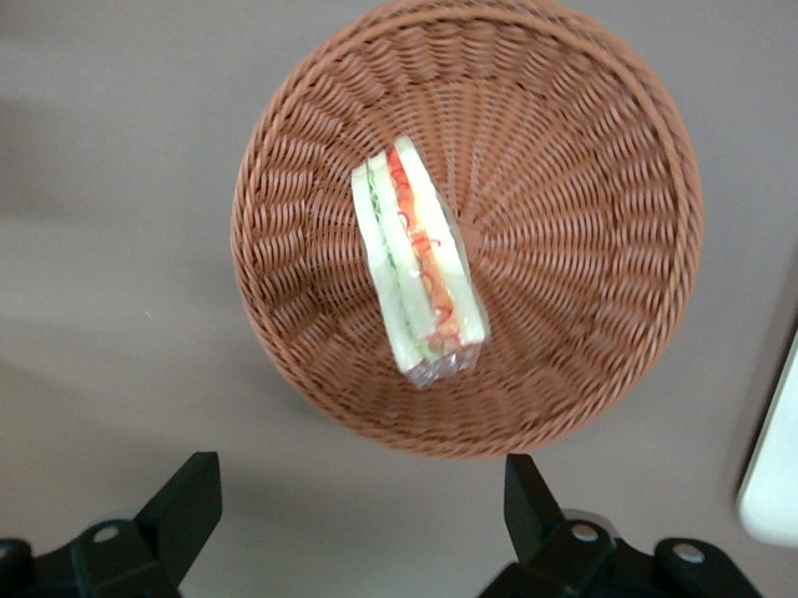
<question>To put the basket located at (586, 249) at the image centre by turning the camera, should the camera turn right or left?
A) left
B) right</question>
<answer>B) right</answer>
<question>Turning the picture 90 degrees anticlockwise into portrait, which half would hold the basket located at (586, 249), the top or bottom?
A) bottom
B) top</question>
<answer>B) top</answer>
